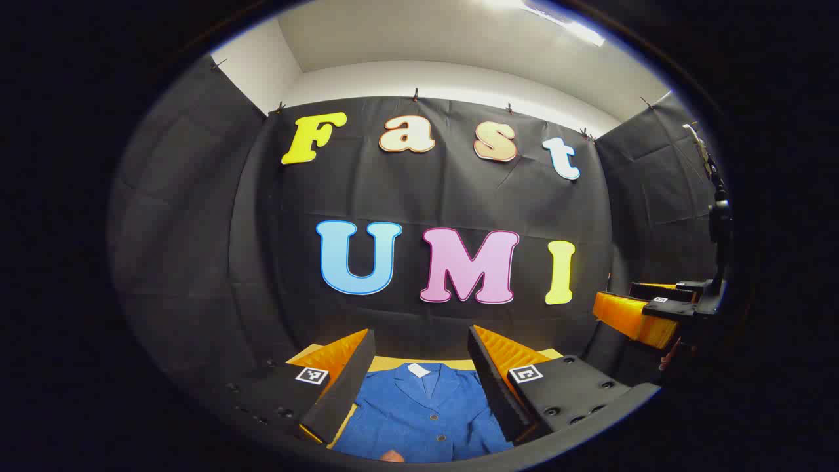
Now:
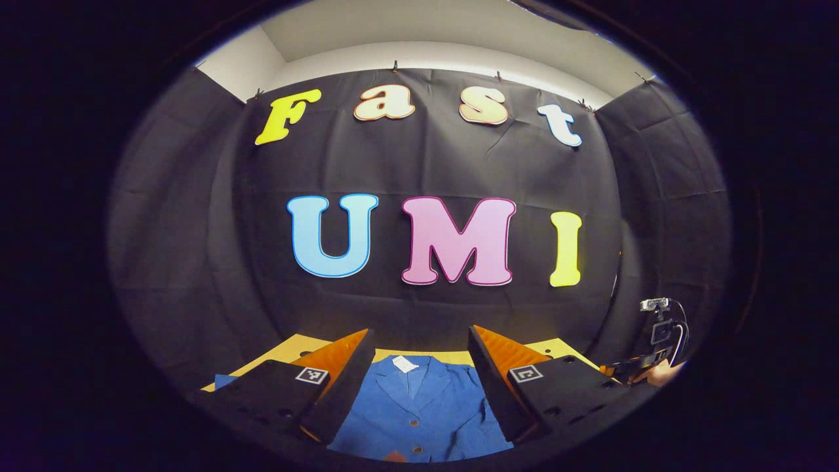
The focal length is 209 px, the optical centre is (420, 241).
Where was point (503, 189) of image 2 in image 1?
[509, 221]
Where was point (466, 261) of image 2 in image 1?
[475, 283]
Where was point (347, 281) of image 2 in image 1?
[370, 298]
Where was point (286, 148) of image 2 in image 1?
[313, 170]
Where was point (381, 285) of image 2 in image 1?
[400, 302]
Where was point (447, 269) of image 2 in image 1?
[459, 289]
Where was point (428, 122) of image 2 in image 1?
[447, 156]
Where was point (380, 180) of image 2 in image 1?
[403, 210]
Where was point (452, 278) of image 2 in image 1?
[463, 297]
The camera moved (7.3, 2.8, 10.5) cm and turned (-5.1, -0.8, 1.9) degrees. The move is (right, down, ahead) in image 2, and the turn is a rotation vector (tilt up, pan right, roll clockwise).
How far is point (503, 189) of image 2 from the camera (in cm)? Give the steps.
In image 1: (509, 221)
Lens distortion: too large to triangulate
Depth by eye: about 62.5 cm
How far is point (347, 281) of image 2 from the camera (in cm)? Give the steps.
In image 1: (370, 298)
Lens distortion: too large to triangulate
Depth by eye: about 65.3 cm
